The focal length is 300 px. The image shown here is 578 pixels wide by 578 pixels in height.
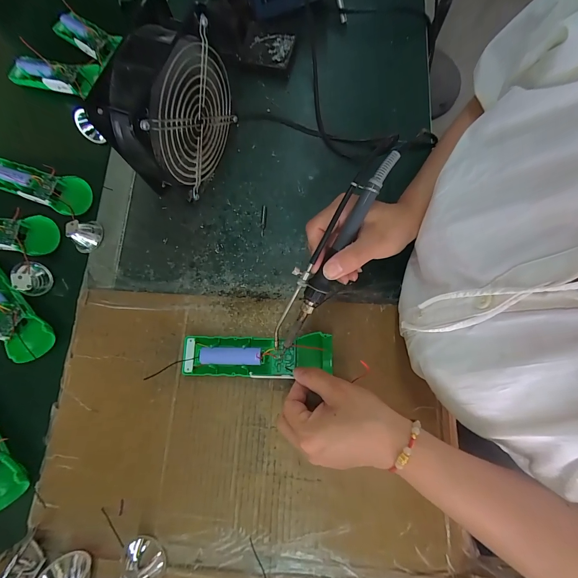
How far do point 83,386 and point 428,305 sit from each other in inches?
14.22

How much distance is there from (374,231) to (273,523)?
0.975 feet

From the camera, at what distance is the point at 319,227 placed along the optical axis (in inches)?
10.71

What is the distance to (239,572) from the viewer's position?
286mm

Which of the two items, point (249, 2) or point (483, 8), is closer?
point (249, 2)

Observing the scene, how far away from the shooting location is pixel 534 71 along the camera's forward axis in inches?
7.76

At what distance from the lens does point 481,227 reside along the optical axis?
0.715ft

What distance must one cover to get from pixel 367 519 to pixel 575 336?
25.0 centimetres

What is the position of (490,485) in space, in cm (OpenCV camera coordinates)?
(14.4, 14.0, 21.7)

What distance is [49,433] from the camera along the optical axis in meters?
0.327

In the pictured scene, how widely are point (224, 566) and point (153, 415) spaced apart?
0.158 meters

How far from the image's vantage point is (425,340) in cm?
26.2

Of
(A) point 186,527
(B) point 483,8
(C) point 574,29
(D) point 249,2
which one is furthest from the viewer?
(B) point 483,8

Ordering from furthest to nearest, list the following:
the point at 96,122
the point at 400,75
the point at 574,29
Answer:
the point at 400,75 > the point at 96,122 > the point at 574,29

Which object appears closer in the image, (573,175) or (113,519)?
(573,175)

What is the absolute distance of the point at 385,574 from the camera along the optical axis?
0.914 feet

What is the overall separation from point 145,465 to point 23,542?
12.5 cm

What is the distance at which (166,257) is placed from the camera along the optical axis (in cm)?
37.0

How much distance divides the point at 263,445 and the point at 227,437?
3.9cm

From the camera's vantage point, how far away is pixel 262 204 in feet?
1.248

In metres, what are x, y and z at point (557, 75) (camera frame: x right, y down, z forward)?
(0.157, -0.125, 0.177)

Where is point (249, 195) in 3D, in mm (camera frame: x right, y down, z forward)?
(-50, -119, 386)

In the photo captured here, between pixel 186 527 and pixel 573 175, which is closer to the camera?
pixel 573 175
